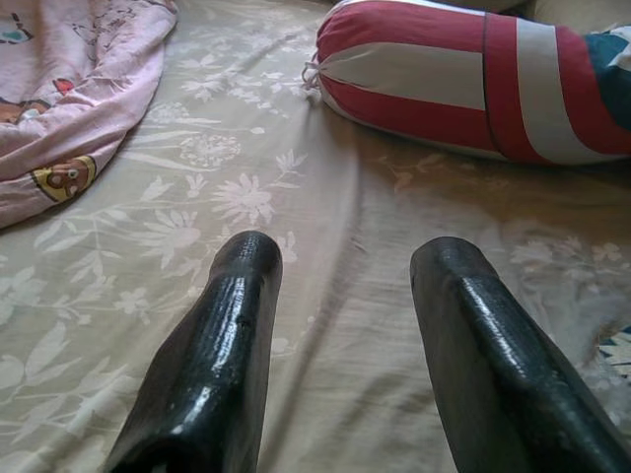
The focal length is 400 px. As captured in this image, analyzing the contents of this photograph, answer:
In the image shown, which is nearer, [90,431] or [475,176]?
[90,431]

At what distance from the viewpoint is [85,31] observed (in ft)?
2.318

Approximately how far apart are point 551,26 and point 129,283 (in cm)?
67.3

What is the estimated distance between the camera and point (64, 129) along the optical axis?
0.478 meters

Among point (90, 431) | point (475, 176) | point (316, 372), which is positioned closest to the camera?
point (90, 431)

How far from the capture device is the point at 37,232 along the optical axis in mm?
441

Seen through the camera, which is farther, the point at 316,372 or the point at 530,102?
the point at 530,102

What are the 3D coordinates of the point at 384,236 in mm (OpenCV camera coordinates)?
(88, 2, 519)

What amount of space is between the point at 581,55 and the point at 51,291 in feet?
2.377

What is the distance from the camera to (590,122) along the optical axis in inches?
22.31

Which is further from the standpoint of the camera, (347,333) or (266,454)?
(347,333)

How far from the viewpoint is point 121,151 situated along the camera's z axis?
0.557 metres

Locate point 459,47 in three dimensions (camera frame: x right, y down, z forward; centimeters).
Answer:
(20.3, -26.6, 55.7)

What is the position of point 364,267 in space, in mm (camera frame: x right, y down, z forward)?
(57, 38, 477)

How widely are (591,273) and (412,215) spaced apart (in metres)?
0.252

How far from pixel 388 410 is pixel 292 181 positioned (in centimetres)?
32.8

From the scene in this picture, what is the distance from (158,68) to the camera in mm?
683

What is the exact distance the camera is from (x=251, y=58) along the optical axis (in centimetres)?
80.4

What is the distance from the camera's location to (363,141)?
65.6 cm

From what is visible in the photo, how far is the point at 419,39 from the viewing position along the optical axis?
0.566 m

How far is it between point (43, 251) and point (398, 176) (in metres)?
0.474

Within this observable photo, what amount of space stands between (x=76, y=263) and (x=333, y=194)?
323 mm

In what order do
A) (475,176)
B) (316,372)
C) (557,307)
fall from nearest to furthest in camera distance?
(316,372), (557,307), (475,176)
